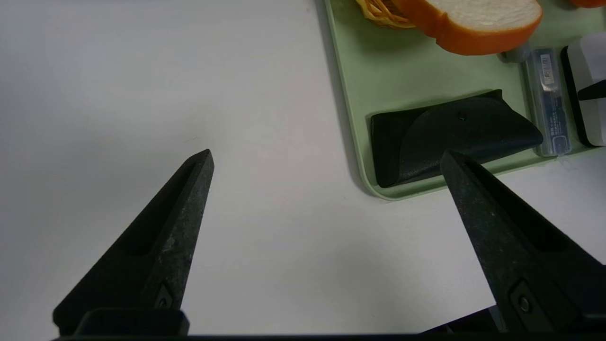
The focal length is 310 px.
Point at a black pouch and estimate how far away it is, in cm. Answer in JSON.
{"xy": [449, 135], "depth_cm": 28.4}
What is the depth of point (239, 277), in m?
0.276
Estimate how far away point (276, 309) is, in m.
0.281
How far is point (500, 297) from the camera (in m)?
0.085
